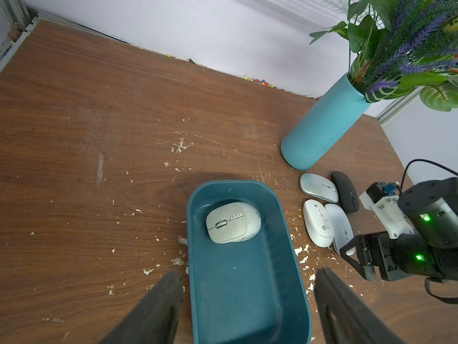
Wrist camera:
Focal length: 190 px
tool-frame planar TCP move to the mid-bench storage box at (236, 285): left by 1.5 cm, down by 20.6 cm
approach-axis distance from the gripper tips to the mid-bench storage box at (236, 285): 13.4 cm
